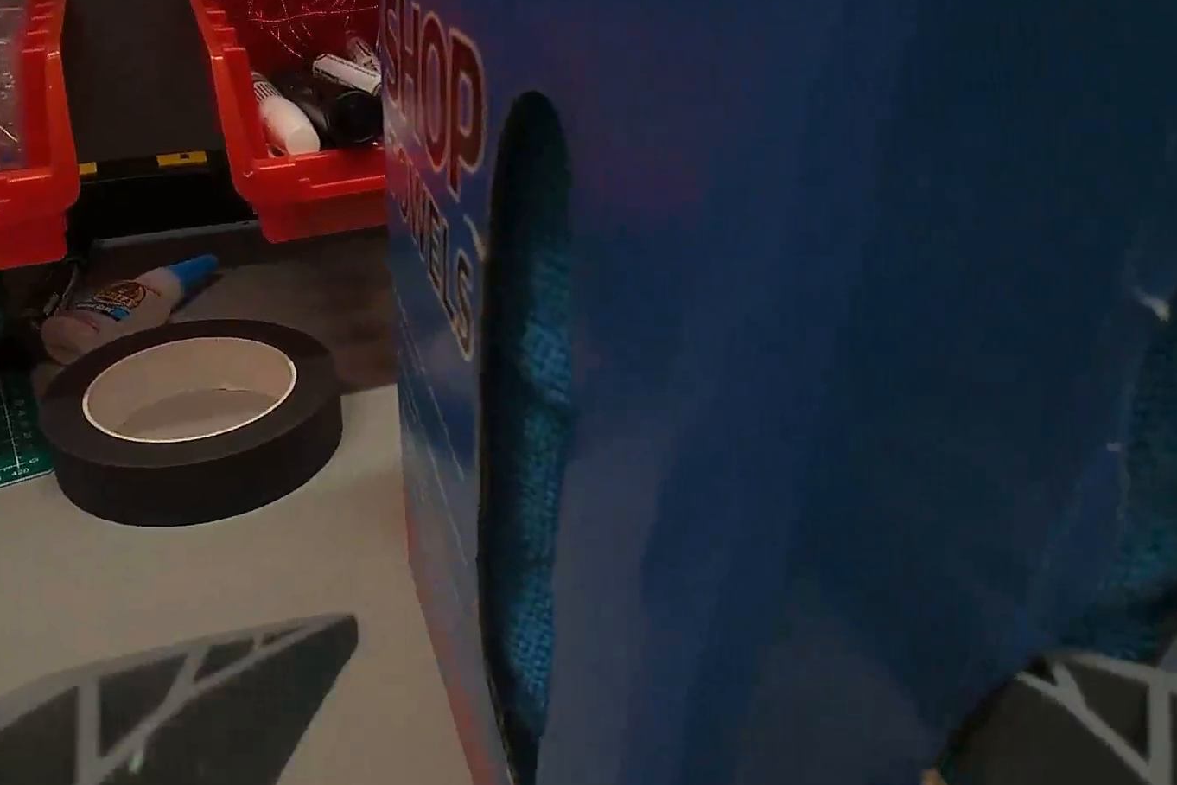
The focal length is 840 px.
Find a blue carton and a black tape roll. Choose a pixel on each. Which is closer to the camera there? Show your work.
Blue carton: pixel (999, 23), depth ≈ 4.5 cm
Black tape roll: pixel (146, 440), depth ≈ 28.1 cm
Depths: 4.5 < 28.1
Answer: blue carton
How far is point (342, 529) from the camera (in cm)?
28.9
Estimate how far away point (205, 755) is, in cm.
8.0
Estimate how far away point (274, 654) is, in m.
0.09
